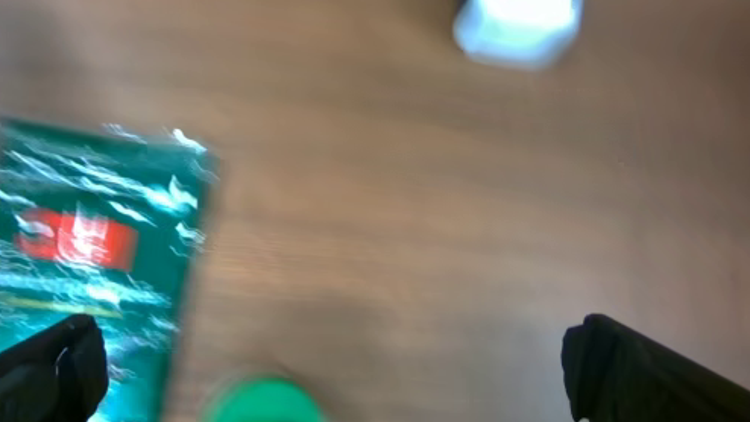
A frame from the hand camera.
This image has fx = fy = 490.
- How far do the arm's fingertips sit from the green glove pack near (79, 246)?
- 28.2 cm.
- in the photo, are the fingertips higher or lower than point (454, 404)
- Higher.
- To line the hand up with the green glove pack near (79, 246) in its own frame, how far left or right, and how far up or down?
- 17.1 cm to the left; 11.5 cm down.
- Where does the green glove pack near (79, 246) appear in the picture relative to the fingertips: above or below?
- Above.
